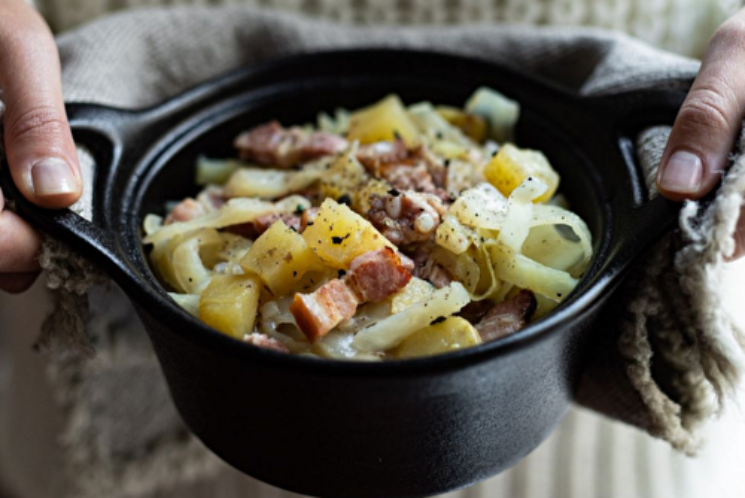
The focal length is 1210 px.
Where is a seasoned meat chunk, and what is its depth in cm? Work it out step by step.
Location: (349, 292)
Opposite edges: (298, 324), (400, 261)
Size in the image = √((400 − 298)² + (324 − 261)²) = 120 px
True size ≈ 3.8 cm
Depth = focal length × true size / size in the image = 1210 × 3.8 / 120 = 38.3 cm
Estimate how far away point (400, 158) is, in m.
0.451
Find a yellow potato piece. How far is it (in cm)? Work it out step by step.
Location: (341, 234)
Opposite edges: (306, 228), (395, 248)
Size in the image = √((395 − 306)² + (248 − 228)²) = 91 px
True size ≈ 3.0 cm
Depth = focal length × true size / size in the image = 1210 × 3.0 / 91 = 39.9 cm
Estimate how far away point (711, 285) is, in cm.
36.8
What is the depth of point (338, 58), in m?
0.496
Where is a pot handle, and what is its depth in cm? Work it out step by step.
Location: (628, 160)
Opposite edges: (629, 91), (645, 249)
Size in the image = √((645 − 629)² + (249 − 91)²) = 159 px
True size ≈ 5.6 cm
Depth = focal length × true size / size in the image = 1210 × 5.6 / 159 = 42.6 cm
